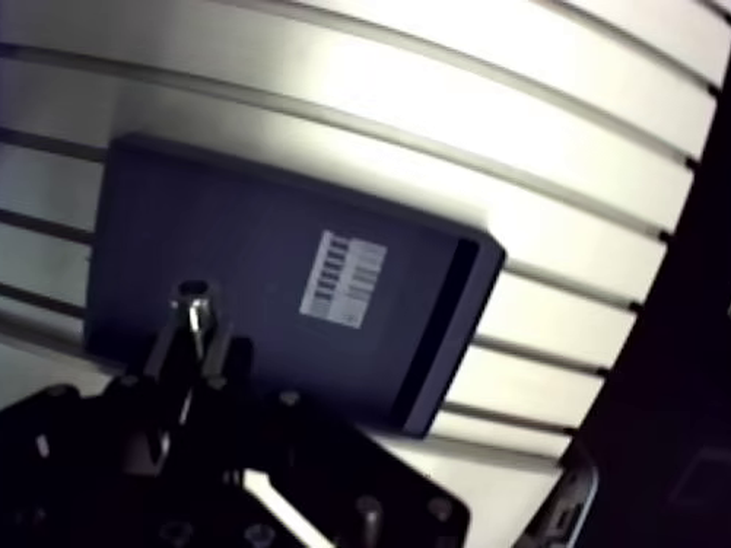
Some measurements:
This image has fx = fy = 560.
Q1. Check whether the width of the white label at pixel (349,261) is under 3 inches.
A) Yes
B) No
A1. A

